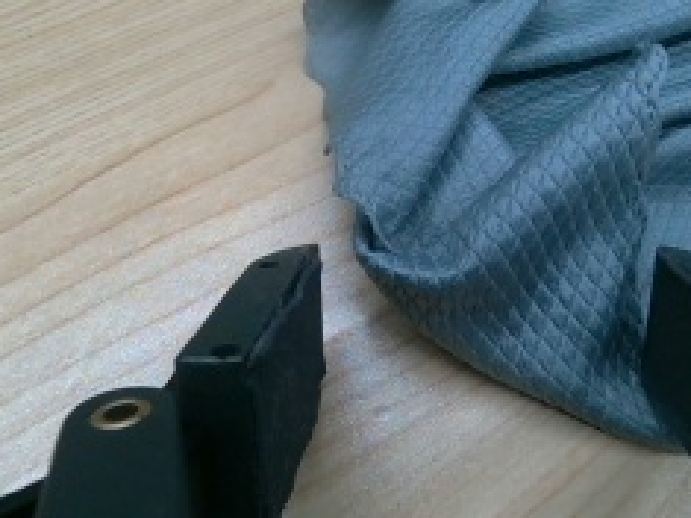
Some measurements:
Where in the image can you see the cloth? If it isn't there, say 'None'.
(507, 216)
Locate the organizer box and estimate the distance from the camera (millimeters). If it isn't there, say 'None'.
None
